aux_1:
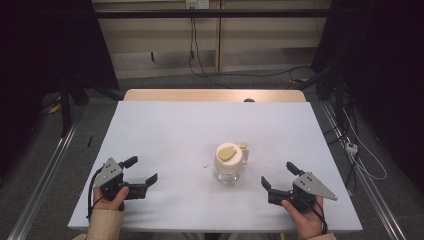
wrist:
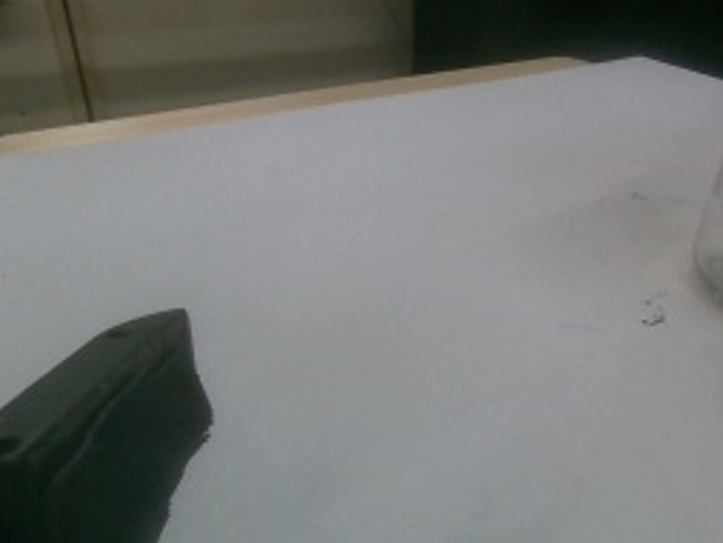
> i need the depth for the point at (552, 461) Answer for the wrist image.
around 18.8 cm
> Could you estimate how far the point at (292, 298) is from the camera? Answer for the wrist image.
around 26.0 cm
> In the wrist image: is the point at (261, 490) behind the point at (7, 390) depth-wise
no
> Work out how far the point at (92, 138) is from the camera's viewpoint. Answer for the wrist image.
around 44.2 cm
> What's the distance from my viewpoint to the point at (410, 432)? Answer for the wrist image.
around 19.8 cm
